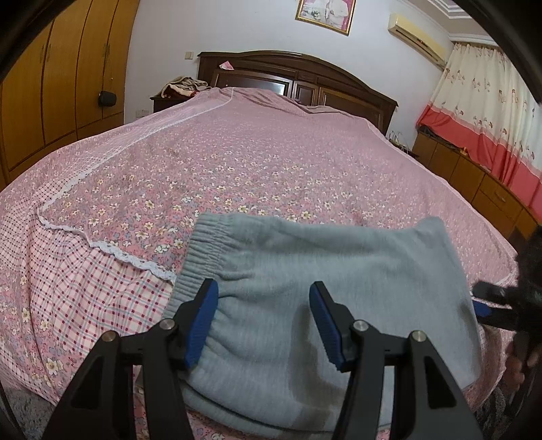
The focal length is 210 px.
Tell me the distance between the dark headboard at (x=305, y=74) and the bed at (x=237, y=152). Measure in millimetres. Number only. 2097
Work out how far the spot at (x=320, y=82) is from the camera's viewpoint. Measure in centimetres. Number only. 178.2
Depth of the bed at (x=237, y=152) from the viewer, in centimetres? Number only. 38.7
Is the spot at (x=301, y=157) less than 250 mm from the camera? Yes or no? no
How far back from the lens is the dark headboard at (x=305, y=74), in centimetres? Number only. 174.0
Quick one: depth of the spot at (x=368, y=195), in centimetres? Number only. 34.6
